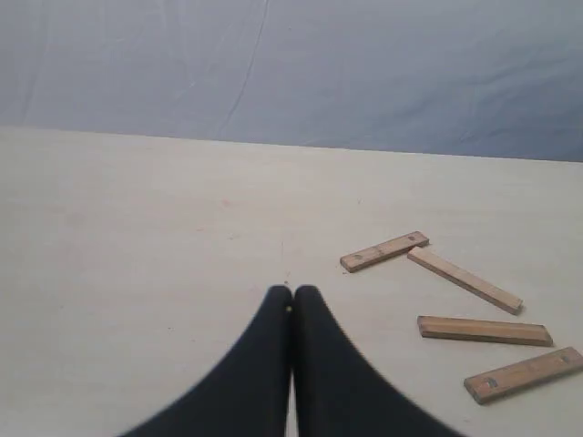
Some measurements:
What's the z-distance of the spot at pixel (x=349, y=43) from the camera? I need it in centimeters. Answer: 72.5 cm
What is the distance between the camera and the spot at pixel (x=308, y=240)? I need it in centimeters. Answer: 47.1 cm
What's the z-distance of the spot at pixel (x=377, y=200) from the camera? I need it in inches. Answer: 21.9 in
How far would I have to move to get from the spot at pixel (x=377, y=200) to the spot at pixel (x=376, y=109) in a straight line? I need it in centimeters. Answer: 27.5 cm
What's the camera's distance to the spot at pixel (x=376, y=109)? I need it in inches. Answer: 30.6 in
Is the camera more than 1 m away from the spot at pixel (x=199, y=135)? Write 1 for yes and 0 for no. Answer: 0
